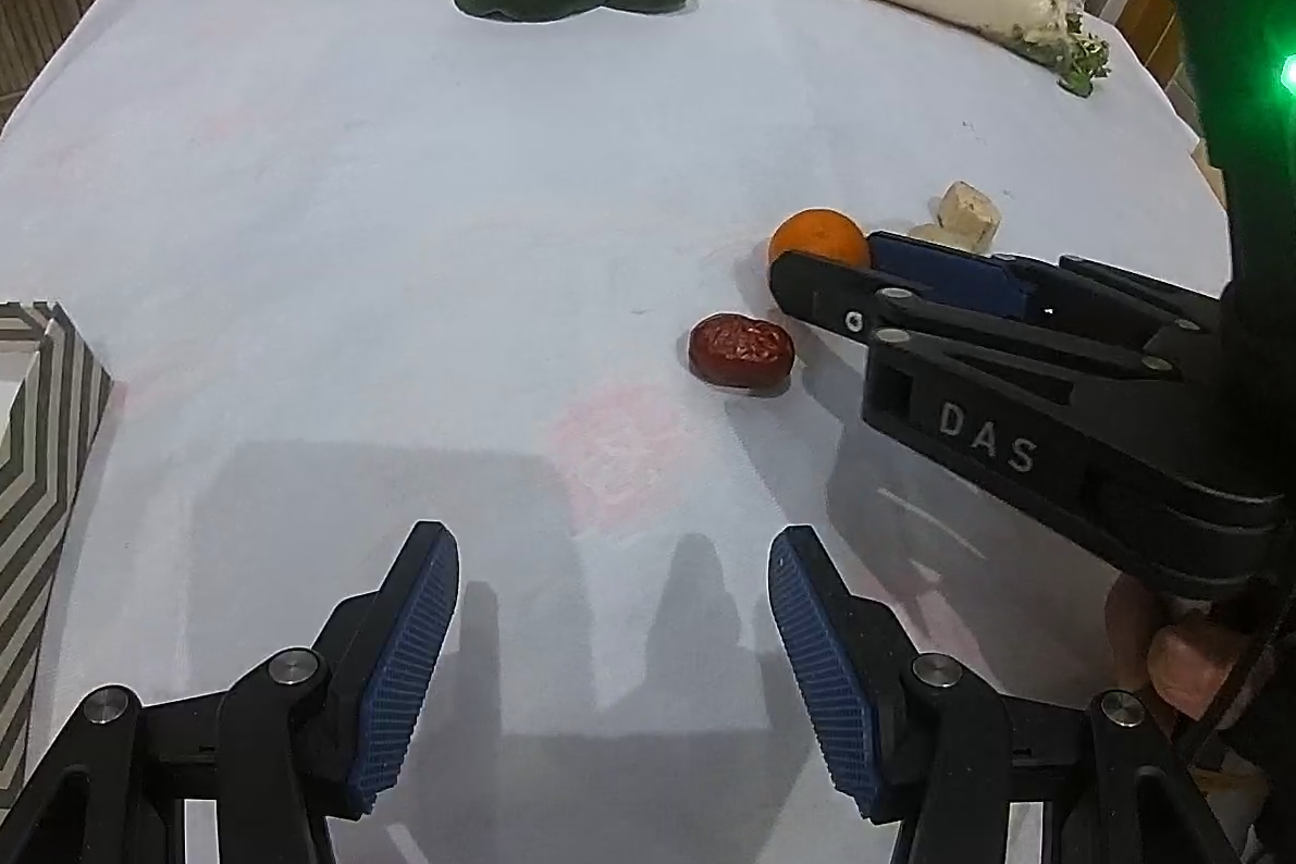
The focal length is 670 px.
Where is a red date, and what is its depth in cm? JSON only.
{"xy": [730, 350], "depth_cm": 17.6}
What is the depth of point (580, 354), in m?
0.185
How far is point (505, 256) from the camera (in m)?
0.201
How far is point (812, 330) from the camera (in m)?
0.200
